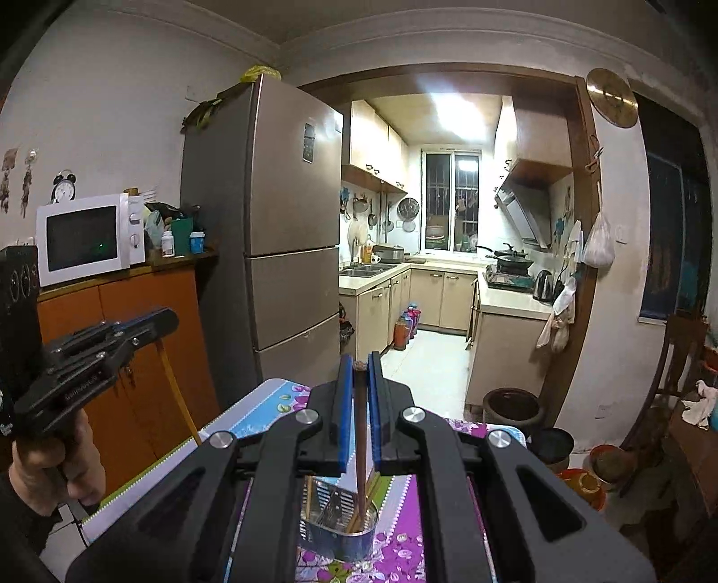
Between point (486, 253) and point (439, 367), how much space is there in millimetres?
1658

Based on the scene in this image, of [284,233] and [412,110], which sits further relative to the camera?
[412,110]

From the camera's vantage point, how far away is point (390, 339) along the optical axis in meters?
2.71

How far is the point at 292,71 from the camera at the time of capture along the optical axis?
133.1 cm

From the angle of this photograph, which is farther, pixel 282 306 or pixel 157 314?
pixel 282 306

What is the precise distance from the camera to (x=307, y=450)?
0.07 metres

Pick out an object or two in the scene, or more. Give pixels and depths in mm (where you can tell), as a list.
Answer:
- microwave (85, 238)
- striped floral cloth (265, 404): 704 mm
- holder (341, 529)
- tall fridge (287, 251): 1035 mm
- brown chopstick (360, 431)
- orange cabinet (178, 360): 885 mm

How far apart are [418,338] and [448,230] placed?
1.48 metres

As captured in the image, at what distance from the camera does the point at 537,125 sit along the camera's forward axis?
1.12 metres

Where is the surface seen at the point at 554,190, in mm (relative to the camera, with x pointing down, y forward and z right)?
(-792, 1566, 1451)

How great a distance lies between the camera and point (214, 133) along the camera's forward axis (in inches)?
35.18

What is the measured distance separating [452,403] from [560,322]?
1.02 meters

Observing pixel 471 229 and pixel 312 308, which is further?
pixel 471 229

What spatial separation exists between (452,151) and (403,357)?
2.61m

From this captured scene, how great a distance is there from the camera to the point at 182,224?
2.737ft

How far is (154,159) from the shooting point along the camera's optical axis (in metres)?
0.91

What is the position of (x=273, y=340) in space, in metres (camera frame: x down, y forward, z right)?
(0.168, 1.026, -0.337)

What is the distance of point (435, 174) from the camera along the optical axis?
326.0cm
